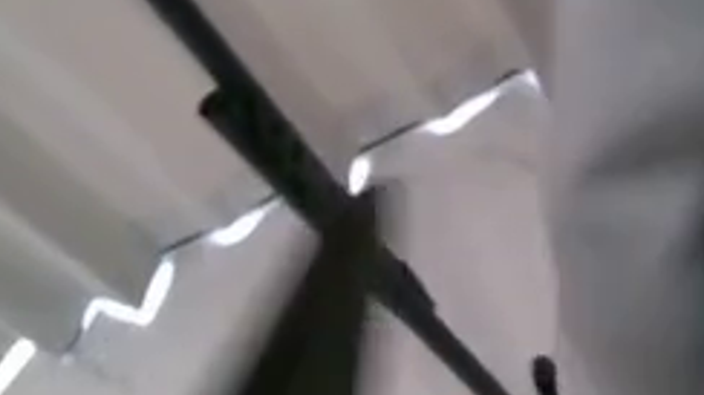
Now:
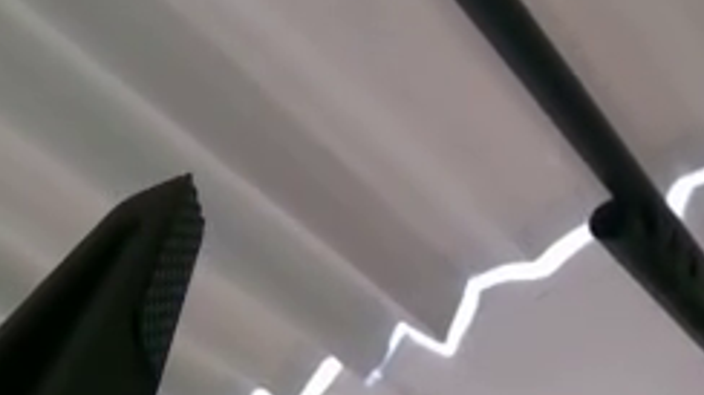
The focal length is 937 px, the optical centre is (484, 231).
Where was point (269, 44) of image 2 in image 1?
out of view
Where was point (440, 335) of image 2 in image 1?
[135, 306]
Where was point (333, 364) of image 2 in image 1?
[25, 347]
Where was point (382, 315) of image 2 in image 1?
[76, 291]
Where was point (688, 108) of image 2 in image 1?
[366, 81]
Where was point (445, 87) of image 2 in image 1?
[124, 58]
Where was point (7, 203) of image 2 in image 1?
out of view
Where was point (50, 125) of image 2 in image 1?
out of view
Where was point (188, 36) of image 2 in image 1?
out of view
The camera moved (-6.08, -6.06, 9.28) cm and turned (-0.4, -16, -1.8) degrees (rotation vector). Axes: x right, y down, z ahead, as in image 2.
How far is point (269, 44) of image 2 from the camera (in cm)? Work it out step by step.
In image 1: out of view, so can't triangulate
Estimated depth ≈ 116.4 cm
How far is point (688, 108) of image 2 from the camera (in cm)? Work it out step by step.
In image 1: (366, 81)
Lens distortion: small
Without the rotation = (366, 81) rotated by (0.4, 16, 1.8) degrees = (634, 74)
Parallax in x = 634 − 688 = -54 px
Pixels from centre = 634 − 484 = 150 px
Depth = (focal length × move right − pixels from centre × move ahead) / parallax = (937 × (-6.08) − 150 × 9.28) / (-54) = (-5696.96 − 1392) / (-54) = -7088.96 / (-54) = 131.3 cm
